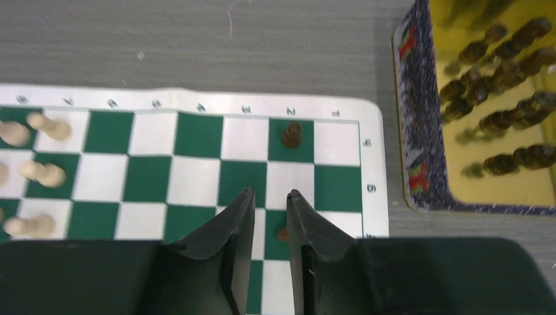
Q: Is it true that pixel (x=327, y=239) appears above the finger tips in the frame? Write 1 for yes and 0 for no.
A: 0.
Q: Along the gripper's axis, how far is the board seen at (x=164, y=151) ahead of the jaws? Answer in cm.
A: Approximately 6.9 cm.
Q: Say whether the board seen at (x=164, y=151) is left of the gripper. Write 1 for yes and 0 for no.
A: 1
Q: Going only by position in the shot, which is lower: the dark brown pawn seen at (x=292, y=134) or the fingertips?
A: The fingertips are lower in the shot.
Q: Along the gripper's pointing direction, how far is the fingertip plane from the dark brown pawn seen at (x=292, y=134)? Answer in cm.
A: About 6.7 cm, forward only.
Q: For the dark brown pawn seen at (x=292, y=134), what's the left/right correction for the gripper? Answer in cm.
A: Best guess: 1.6 cm right.
